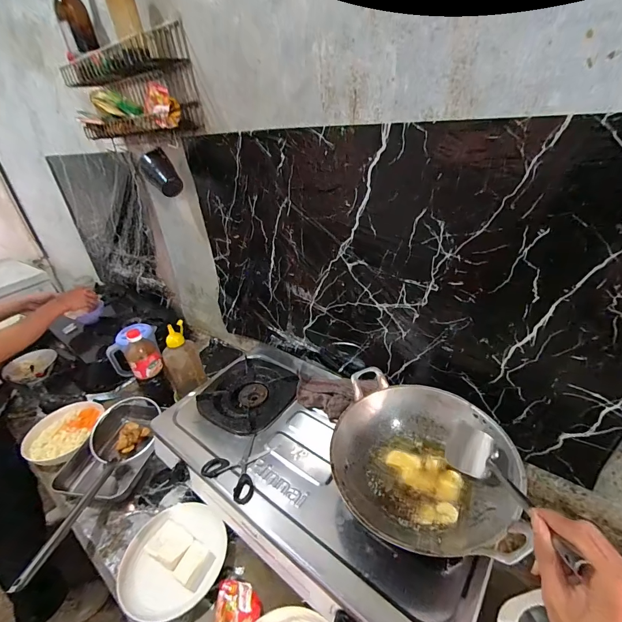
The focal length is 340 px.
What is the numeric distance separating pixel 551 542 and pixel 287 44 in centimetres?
75.1

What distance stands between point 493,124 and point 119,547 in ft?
3.15

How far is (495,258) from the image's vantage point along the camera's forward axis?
52.6 cm

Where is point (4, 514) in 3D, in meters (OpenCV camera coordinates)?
(-0.923, 0.612, 1.014)

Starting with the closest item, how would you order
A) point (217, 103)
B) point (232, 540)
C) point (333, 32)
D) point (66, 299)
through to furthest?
point (333, 32) < point (232, 540) < point (217, 103) < point (66, 299)

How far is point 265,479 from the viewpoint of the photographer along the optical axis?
2.070ft

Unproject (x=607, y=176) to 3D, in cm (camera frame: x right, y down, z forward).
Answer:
(35.6, -16.1, 40.3)

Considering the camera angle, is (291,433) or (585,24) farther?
(291,433)

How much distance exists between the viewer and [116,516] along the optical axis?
27.67 inches

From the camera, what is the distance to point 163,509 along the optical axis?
0.72m

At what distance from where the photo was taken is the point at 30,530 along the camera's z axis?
106.1 cm

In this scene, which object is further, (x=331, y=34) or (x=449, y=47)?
(x=331, y=34)

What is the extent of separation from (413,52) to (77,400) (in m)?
1.15

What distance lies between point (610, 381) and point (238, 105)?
32.12 inches

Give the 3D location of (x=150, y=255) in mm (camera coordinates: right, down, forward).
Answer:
(-575, -199, 1205)

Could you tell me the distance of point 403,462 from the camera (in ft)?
1.96

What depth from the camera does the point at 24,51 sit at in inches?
41.83

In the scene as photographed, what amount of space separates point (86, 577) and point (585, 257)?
1694 mm

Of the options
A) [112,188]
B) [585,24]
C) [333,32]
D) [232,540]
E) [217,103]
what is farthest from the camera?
[112,188]

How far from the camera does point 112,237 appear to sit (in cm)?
129.4

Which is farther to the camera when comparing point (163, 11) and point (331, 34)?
point (163, 11)

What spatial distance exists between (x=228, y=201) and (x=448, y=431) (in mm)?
727

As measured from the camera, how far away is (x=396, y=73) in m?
0.49
